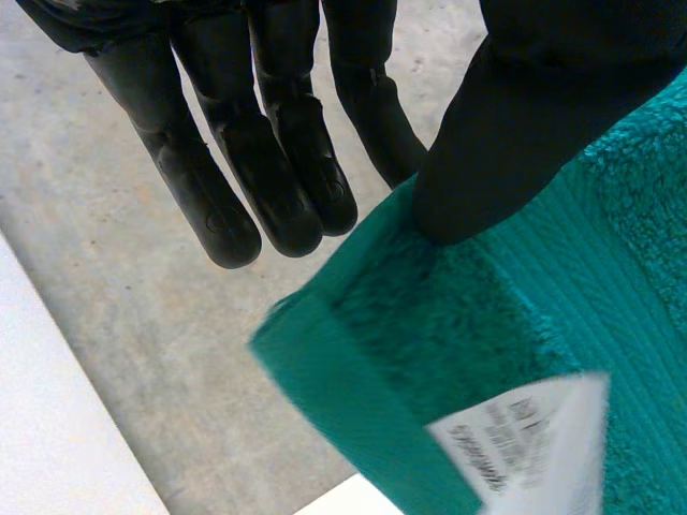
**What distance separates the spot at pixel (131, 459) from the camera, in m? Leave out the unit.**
0.657

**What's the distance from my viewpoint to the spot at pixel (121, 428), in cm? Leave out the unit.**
68.1

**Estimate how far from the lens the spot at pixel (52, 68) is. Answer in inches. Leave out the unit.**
27.0

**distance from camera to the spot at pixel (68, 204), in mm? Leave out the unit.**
683

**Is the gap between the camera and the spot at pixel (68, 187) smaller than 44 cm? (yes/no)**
no

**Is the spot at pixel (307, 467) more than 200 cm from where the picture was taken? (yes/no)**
no

